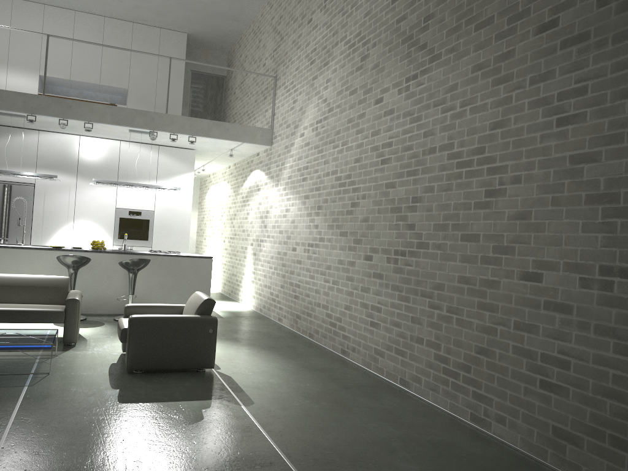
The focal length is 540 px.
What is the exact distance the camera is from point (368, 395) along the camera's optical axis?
4.88 m

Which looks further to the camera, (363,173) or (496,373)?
(363,173)

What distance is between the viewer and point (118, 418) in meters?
3.86

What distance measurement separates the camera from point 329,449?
3544 millimetres

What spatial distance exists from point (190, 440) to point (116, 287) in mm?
5380

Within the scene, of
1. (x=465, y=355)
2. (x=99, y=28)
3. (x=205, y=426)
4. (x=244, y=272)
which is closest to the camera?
(x=205, y=426)

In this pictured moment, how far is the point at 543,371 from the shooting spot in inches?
143

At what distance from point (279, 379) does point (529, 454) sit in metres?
2.37

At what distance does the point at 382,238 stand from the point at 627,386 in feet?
9.85

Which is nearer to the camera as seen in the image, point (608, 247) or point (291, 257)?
point (608, 247)

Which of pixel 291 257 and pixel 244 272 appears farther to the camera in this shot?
pixel 244 272

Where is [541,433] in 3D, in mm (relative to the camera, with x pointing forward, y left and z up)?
(3600, -1504, -1313)

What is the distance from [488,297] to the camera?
417 centimetres

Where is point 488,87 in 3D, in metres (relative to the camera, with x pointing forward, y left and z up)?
(4.33, -1.39, 1.18)

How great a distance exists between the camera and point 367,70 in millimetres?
6365

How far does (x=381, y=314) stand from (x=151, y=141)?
21.0 ft

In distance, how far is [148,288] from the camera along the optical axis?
8.59m

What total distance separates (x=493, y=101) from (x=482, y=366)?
2.06m

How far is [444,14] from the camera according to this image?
498cm

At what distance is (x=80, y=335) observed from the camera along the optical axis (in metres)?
6.70

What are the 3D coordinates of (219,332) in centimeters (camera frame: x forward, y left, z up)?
(752, 130, -134)

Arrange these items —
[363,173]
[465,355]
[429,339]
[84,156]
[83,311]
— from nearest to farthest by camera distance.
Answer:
[465,355] < [429,339] < [363,173] < [83,311] < [84,156]

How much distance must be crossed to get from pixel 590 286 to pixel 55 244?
9.08 meters
